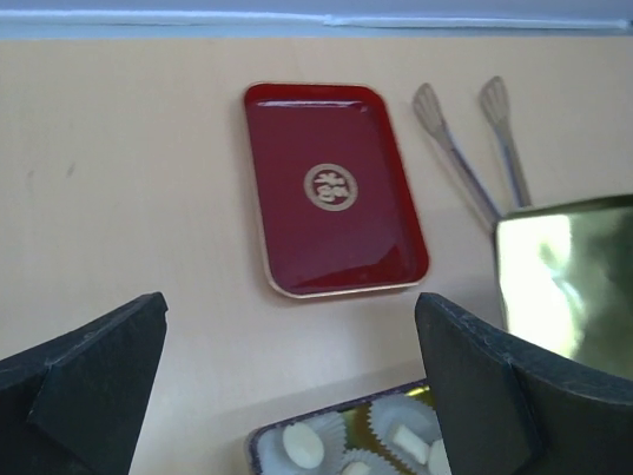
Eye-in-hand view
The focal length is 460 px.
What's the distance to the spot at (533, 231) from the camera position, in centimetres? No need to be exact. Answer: 34 centimetres.
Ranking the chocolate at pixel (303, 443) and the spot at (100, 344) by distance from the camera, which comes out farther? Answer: The chocolate at pixel (303, 443).
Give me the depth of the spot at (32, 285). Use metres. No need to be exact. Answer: 0.37 metres.
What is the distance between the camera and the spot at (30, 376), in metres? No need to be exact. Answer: 0.08 metres.
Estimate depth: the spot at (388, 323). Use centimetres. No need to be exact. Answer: 44 centimetres.
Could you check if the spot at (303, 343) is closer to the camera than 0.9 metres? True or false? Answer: True.
